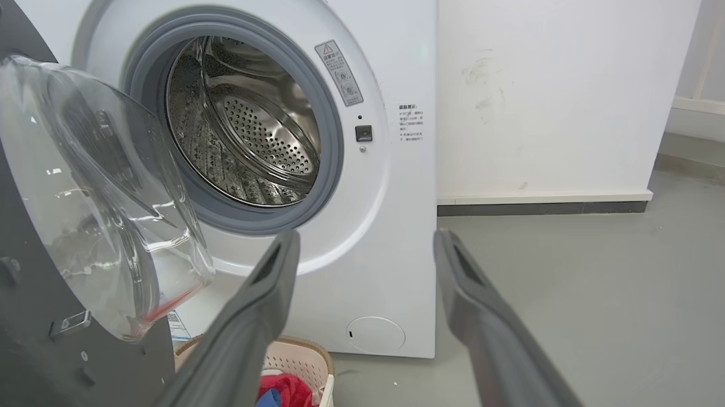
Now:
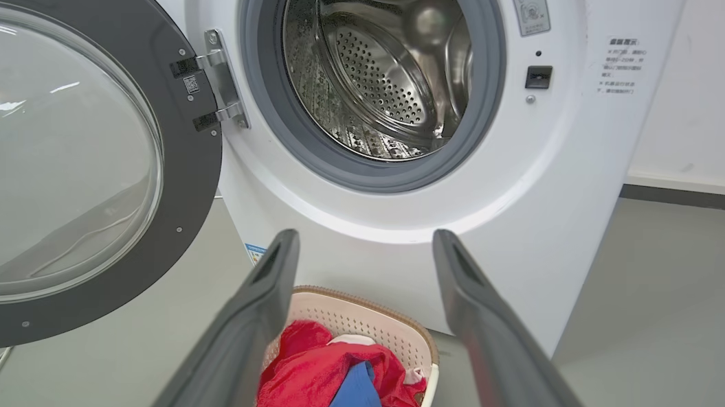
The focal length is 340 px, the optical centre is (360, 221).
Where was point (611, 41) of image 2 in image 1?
[400, 107]
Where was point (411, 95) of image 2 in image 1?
[297, 149]
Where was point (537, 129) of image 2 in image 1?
[372, 170]
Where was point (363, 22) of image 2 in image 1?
[246, 92]
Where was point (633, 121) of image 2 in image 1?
[429, 158]
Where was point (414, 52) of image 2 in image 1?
[292, 115]
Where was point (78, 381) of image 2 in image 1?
out of view
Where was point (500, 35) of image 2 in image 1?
[332, 106]
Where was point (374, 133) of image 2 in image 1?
[268, 184]
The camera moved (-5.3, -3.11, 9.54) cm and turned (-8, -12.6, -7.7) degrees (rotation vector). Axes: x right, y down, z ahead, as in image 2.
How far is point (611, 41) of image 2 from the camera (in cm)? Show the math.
In image 1: (400, 107)
Lens distortion: too large to triangulate
Depth by eye ~ 27.7 cm
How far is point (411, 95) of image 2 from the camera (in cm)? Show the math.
In image 1: (297, 149)
Lens distortion: small
Corrected for the turn = (297, 149) rotated by (8, 12.6, 7.7) degrees = (385, 96)
Disparity in x = 385 - 411 = -26 px
Pixels from centre = 385 - 360 = 25 px
Depth = (focal length * move right - pixels from centre * move ahead) / disparity = (340 * (-5.3) - 25 * 9.54) / (-26) = (-1802 - 238.5) / (-26) = -2040.5 / (-26) = 78.5 cm
